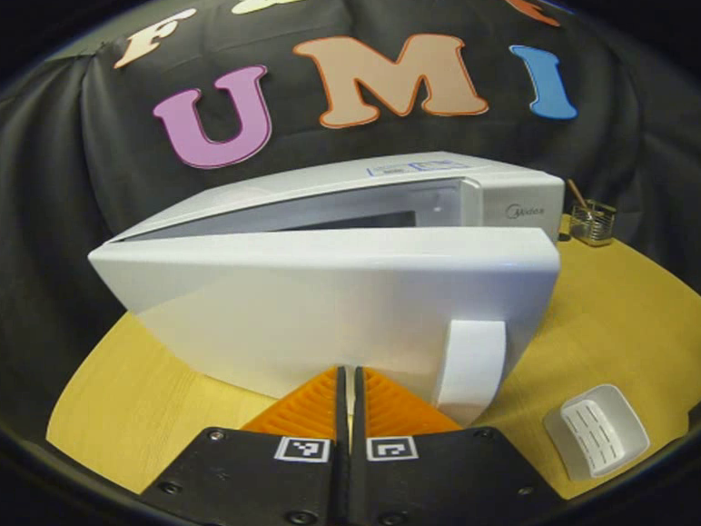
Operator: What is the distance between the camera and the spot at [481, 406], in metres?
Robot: 0.107 m.
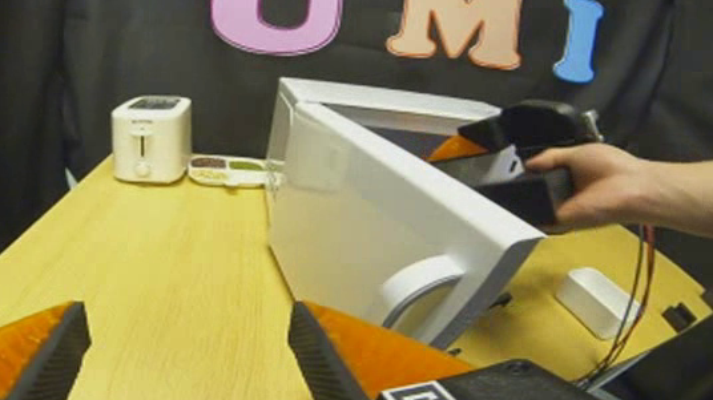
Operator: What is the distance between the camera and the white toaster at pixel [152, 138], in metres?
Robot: 0.612 m.
